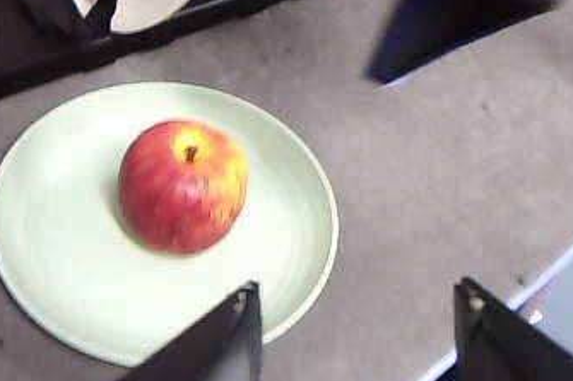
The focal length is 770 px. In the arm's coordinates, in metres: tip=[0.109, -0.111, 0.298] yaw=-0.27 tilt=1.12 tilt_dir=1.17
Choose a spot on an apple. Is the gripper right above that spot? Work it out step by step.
Apple: at (183, 187)
Spot straight below the gripper: below the image
Offset right in the image: about -0.038 m
Offset up in the image: about 0.201 m
Image right, in the arm's axes = (cos(yaw), sin(yaw)) = (cos(-0.27), sin(-0.27)) = (0.964, -0.267)
Image up, in the arm's axes = (-sin(yaw), cos(yaw)) = (0.267, 0.964)
Move = offset right * image right + offset up * image up = -0.038 * (0.964, -0.267) + 0.201 * (0.267, 0.964) = (0.017, 0.204) m
New position = tip + move = (0.109, -0.111) + (0.017, 0.204) = (0.126, 0.093) m
Distance to move = sqrt(0.017^2 + 0.204^2) = 0.205 m
Lined up (within 0.02 m)? 0.205 >= 0.02, so no
